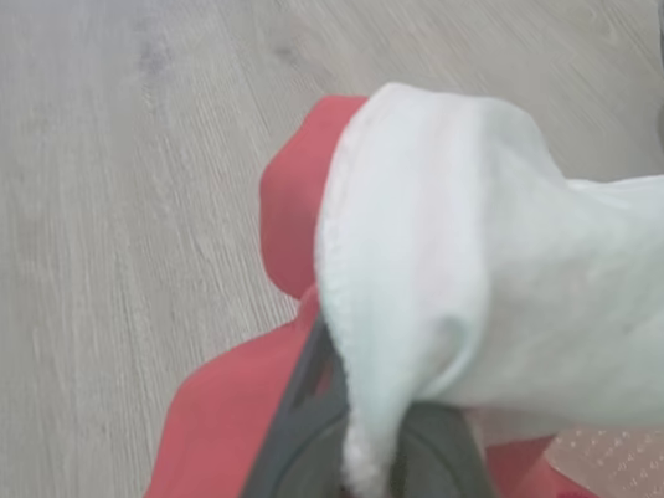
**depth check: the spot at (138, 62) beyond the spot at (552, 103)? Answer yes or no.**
Yes

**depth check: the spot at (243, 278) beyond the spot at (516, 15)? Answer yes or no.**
No

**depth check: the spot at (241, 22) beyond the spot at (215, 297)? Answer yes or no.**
Yes

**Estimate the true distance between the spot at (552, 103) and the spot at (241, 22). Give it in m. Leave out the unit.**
0.421

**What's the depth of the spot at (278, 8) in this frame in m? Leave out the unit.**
0.831

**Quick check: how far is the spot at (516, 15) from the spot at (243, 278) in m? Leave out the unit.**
0.502

